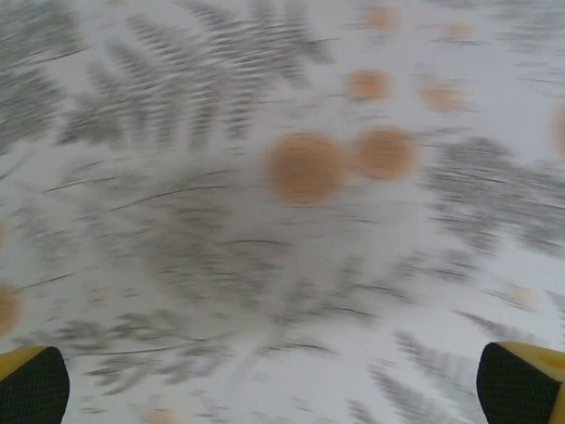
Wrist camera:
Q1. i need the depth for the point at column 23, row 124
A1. 9.3in

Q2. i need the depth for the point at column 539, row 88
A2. 8.8in

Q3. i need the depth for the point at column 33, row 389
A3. 3.2in

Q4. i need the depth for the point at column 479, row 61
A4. 9.0in

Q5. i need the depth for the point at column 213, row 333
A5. 7.9in

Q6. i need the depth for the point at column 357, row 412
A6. 7.5in

